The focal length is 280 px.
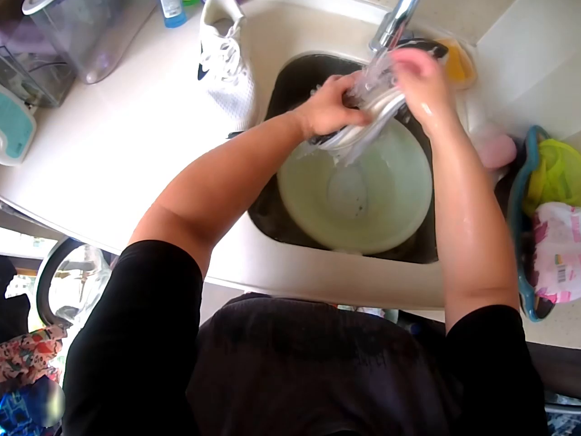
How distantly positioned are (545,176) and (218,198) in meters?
0.60

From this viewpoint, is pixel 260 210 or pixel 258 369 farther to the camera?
pixel 260 210

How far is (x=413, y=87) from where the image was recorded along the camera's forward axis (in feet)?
0.85

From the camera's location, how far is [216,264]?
41.3 centimetres

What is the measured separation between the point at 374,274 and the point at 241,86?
352 millimetres

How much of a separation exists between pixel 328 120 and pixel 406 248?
35.7cm

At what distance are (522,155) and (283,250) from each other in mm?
536

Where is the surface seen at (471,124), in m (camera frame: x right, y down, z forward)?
(0.376, -0.191, 0.470)

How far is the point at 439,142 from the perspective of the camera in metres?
0.26

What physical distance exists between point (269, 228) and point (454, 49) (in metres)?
0.57

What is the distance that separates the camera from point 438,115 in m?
0.25

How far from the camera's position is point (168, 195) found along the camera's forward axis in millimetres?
267

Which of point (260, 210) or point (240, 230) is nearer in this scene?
point (240, 230)

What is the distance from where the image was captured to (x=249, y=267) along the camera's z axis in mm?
406

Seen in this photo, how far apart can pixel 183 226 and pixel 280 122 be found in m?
0.17

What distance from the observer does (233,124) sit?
381 mm

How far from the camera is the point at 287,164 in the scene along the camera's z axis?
0.52 metres

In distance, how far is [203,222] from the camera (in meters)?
0.27

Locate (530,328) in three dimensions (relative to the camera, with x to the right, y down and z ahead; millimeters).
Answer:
(501, 262, 402)

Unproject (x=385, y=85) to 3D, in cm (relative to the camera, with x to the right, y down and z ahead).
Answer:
(13.0, -18.6, 34.4)

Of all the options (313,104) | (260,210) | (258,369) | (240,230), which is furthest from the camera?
(260,210)

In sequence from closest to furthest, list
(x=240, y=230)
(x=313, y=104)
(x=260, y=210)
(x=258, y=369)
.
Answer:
(x=258, y=369)
(x=313, y=104)
(x=240, y=230)
(x=260, y=210)

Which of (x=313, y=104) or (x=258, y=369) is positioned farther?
(x=313, y=104)
